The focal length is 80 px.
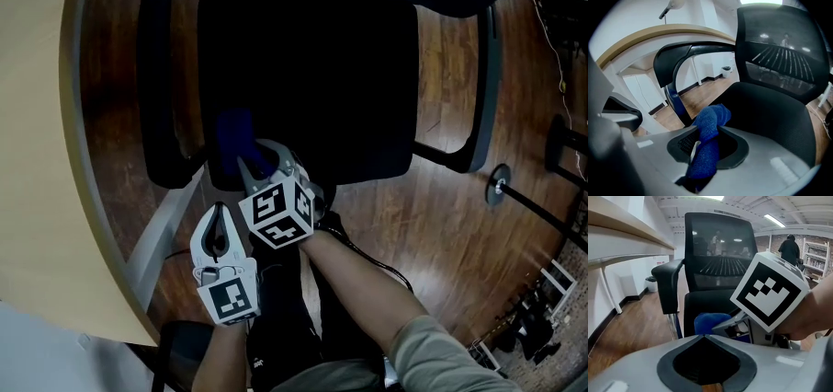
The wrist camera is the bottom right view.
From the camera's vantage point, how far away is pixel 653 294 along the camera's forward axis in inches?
54.93

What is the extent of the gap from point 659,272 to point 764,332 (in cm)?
17.4

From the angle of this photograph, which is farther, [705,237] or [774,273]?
[705,237]

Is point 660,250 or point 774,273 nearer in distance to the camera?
point 774,273

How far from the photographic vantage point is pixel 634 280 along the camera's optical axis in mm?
1003

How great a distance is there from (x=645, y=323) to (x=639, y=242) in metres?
0.968

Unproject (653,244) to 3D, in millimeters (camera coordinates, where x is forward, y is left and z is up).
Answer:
(251, 218, 197)

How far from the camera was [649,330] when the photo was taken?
26.66 inches

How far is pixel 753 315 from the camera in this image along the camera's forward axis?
89 millimetres

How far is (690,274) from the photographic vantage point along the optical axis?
0.441m

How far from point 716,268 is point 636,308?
128.8 cm

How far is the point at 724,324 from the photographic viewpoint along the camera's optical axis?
15.6 centimetres

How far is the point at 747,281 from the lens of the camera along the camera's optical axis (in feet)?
0.292

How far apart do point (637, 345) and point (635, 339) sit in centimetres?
9.5

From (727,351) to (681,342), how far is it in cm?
5.2

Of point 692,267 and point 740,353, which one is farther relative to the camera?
point 692,267

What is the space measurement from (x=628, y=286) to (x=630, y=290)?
80 millimetres

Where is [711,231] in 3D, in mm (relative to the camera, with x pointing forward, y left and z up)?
(445, -14, 387)

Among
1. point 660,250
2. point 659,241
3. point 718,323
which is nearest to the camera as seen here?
point 718,323

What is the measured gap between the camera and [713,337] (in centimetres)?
9.5

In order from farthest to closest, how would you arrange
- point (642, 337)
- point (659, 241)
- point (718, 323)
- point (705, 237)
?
1. point (642, 337)
2. point (705, 237)
3. point (659, 241)
4. point (718, 323)

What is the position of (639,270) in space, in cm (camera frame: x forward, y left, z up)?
(113.7, 127.6, 43.5)

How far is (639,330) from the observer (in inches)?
25.10
